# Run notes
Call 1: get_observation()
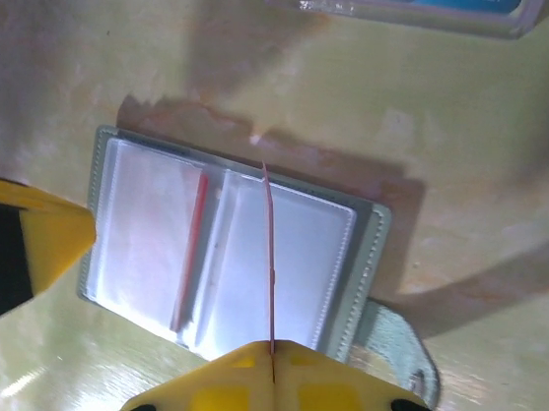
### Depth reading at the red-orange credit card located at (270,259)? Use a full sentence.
In camera coordinates, the red-orange credit card located at (270,259) has a depth of 17.0 cm.

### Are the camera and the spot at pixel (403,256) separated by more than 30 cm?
Nope.

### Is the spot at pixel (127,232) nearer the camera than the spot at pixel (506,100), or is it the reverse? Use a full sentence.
Comparing the spot at pixel (127,232) with the spot at pixel (506,100), the nearer to the camera is the spot at pixel (506,100).

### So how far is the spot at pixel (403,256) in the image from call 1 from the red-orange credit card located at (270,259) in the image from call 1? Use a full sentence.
From the spot at pixel (403,256) in the image from call 1 to the red-orange credit card located at (270,259) in the image from call 1 it is 5.6 cm.

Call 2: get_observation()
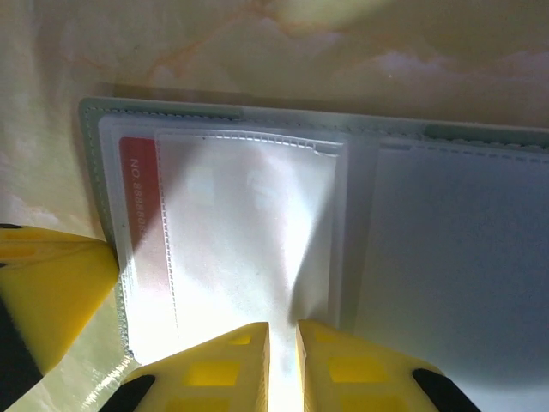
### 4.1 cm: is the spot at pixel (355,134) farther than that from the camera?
Yep.

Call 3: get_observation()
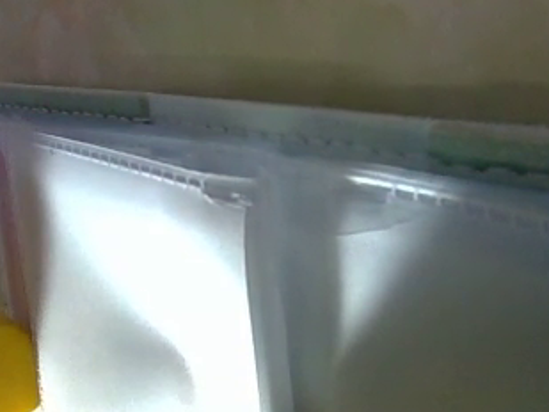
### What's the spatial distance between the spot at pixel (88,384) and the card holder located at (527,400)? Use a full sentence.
The distance of the spot at pixel (88,384) from the card holder located at (527,400) is about 7.4 cm.

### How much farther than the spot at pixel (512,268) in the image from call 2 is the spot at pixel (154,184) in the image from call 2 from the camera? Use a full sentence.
The spot at pixel (154,184) in the image from call 2 is more remote from the camera than the spot at pixel (512,268) in the image from call 2 by 2.9 cm.

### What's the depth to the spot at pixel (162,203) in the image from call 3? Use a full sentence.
The camera sees the spot at pixel (162,203) in the image from call 3 at a depth of 8.5 cm.

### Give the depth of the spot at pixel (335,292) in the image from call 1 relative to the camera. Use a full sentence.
The depth of the spot at pixel (335,292) in the image from call 1 is 16.3 cm.

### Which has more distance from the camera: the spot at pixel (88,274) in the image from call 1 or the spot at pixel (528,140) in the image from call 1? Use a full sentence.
Given the spot at pixel (528,140) in the image from call 1 and the spot at pixel (88,274) in the image from call 1, the farther one from the lens is the spot at pixel (88,274) in the image from call 1.

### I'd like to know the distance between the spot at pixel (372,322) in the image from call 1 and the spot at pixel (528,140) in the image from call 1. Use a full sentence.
The real-world distance between the spot at pixel (372,322) in the image from call 1 and the spot at pixel (528,140) in the image from call 1 is approximately 9.2 cm.

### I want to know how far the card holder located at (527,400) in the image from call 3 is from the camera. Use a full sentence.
The camera depth at the card holder located at (527,400) in the image from call 3 is 5.6 cm.

